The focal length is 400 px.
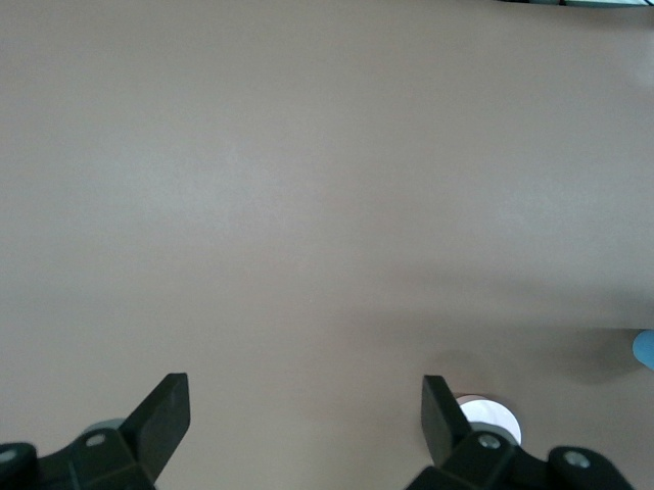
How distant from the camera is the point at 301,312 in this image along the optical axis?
611 millimetres

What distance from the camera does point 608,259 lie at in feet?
1.970

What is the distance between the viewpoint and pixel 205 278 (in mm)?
610

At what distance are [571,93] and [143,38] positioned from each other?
0.646 m

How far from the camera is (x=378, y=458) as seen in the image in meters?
0.624

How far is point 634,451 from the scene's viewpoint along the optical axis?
0.618 metres

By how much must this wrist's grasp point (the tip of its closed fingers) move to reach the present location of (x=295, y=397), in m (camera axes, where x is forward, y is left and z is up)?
(0.455, 0.044, -0.170)

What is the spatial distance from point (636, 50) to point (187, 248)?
0.732m

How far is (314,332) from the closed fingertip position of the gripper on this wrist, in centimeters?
45.4

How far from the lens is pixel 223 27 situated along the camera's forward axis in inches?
23.08

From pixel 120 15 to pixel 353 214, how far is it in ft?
1.506

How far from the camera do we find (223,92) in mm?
592

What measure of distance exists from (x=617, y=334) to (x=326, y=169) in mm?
516

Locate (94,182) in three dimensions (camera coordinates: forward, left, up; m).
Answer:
(0.603, 0.361, 0.103)

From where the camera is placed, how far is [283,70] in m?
0.589

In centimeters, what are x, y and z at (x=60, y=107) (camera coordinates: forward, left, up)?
(59.6, 40.9, 21.6)

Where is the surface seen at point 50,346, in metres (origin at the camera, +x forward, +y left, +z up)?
(0.619, 0.441, -0.153)

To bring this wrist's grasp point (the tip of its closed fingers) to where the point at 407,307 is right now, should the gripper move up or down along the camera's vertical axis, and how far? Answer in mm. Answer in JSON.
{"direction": "down", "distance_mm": 28}

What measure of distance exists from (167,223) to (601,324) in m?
0.687

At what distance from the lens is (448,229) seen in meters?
0.601

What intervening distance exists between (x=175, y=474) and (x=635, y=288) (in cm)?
77.8

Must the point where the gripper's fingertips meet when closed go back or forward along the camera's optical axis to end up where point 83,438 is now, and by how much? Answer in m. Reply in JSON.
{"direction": "back", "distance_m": 0.059}
